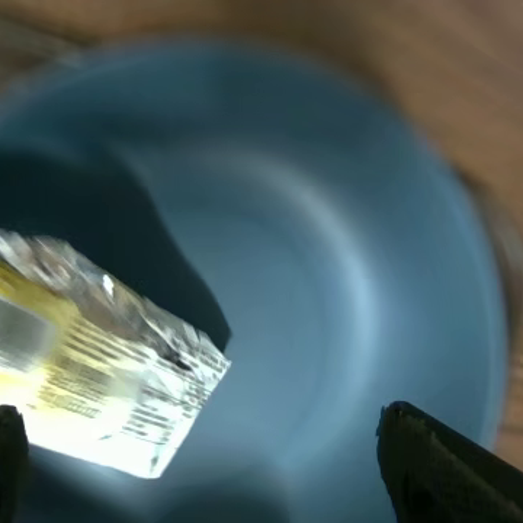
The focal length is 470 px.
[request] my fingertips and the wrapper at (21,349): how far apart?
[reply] 5.3 centimetres.
